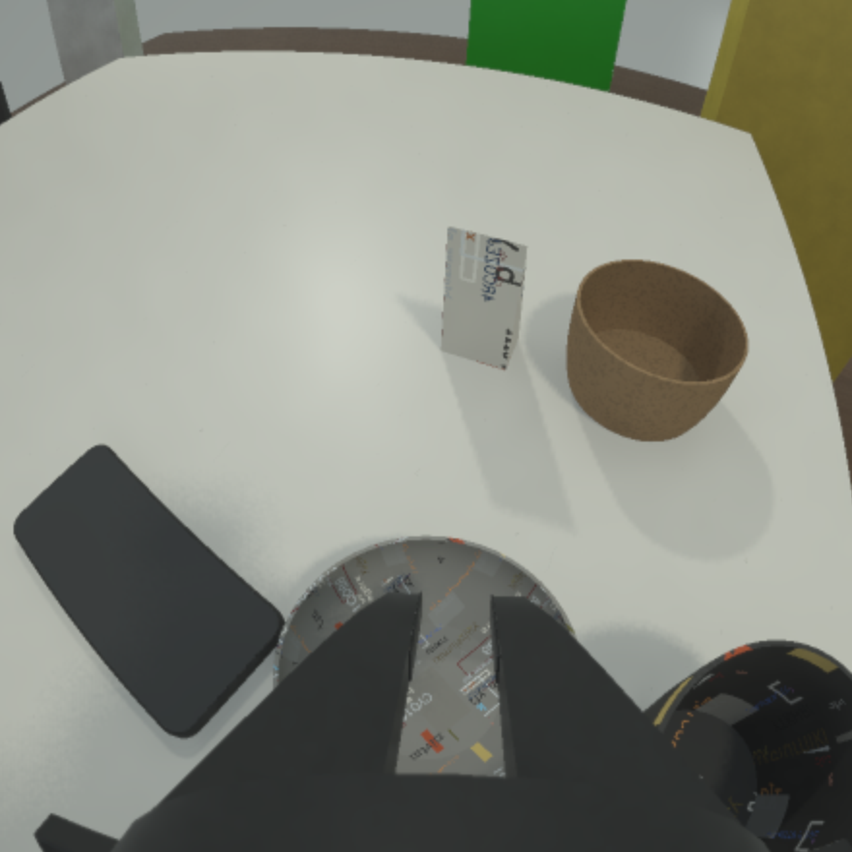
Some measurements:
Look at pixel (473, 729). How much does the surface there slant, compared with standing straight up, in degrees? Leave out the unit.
89
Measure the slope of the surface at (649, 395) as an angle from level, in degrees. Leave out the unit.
89
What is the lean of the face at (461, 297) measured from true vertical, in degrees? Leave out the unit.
0
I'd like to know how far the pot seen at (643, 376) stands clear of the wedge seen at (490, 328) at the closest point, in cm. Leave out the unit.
2.9
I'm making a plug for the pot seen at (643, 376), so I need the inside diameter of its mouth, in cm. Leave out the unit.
9.7
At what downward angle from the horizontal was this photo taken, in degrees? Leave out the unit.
53
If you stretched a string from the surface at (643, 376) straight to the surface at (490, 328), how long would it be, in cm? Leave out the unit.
9.2
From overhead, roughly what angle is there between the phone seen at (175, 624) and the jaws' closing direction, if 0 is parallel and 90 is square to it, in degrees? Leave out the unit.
33
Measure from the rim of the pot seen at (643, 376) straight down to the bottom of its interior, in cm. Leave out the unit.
5.2
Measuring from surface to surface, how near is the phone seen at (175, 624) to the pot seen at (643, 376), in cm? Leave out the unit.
19.1
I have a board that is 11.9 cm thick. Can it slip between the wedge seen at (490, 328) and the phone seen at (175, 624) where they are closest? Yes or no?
Yes.
